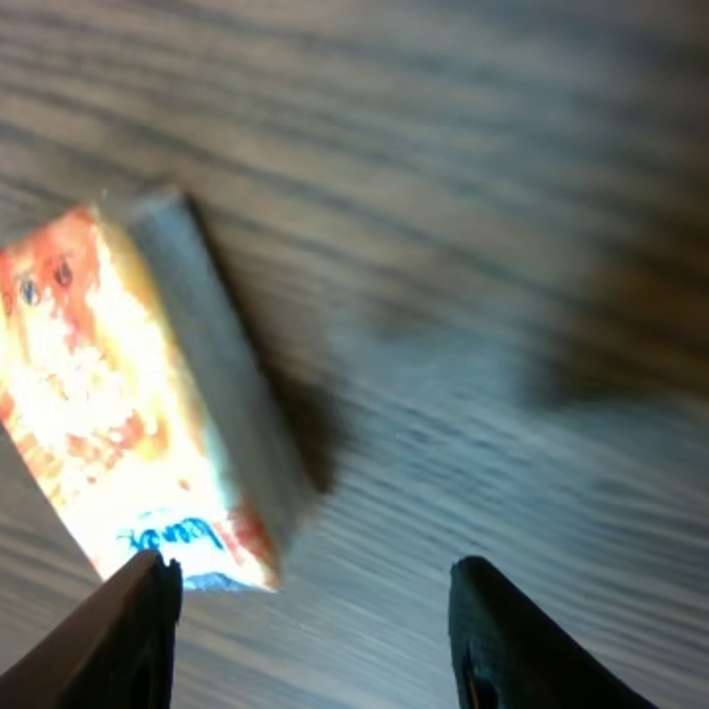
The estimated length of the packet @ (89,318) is 7 cm.
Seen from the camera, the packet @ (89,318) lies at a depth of 10 cm.
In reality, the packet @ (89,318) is 5 cm wide.
